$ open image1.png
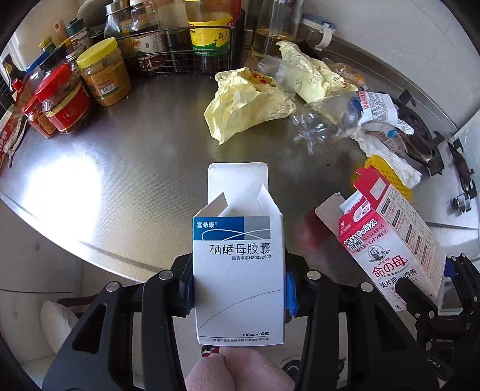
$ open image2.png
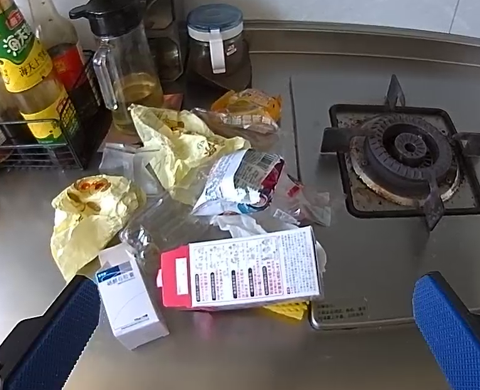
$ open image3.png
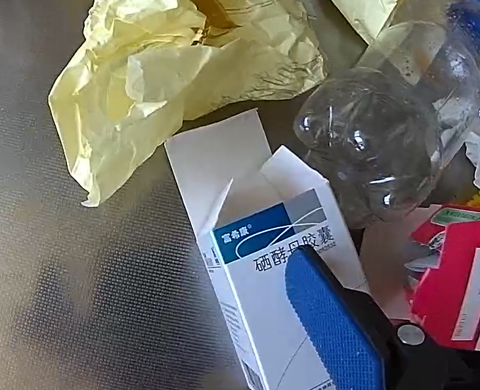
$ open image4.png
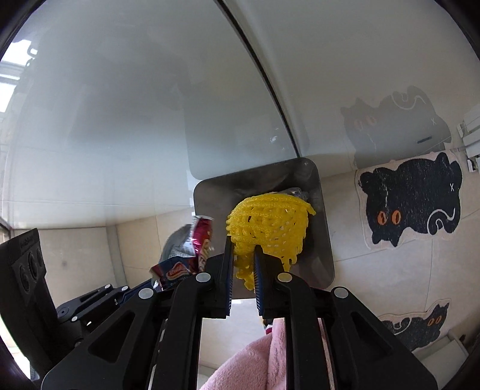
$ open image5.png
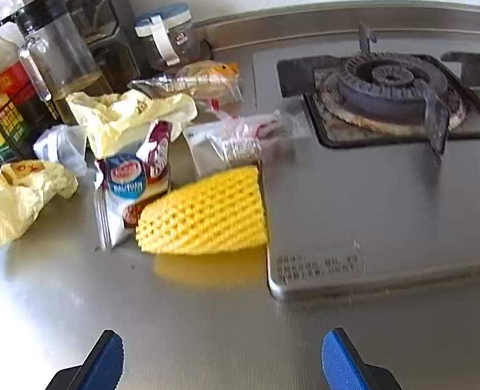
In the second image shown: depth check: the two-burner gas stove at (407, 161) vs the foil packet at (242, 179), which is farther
The two-burner gas stove.
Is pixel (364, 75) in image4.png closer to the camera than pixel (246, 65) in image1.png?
Yes.
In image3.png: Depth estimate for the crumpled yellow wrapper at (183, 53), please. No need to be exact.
About 0.11 m.
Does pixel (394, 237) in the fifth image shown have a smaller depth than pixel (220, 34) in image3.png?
No.
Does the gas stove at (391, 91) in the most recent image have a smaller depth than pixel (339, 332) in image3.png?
No.
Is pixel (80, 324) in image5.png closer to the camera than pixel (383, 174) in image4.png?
Yes.
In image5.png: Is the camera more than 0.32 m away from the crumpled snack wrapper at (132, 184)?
No.
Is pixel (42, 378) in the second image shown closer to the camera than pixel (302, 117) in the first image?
Yes.
